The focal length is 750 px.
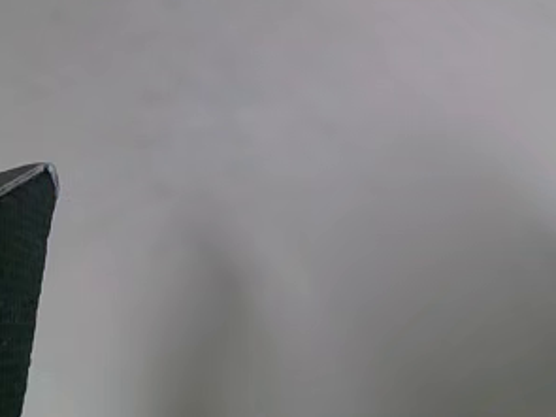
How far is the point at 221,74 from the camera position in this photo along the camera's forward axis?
189mm

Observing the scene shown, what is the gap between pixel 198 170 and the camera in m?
0.171

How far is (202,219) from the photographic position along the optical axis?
0.536 ft

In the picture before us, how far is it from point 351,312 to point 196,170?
48 mm

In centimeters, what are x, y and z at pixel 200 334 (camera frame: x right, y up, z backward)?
(-1.5, -2.4, -14.8)

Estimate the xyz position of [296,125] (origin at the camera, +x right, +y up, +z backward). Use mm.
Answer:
(5, 21, -183)

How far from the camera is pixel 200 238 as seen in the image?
160 millimetres

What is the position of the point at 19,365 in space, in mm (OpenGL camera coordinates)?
(-30, -18, -86)

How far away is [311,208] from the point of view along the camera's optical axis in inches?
6.64

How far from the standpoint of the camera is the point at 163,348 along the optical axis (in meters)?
0.145

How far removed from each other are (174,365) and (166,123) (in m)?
0.061

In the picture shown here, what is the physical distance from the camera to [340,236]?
0.165 meters

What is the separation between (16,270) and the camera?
0.086 meters

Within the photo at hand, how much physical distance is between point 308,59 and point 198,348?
86 millimetres

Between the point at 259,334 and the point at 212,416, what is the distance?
0.061ft

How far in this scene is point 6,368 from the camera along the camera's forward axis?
0.267 ft
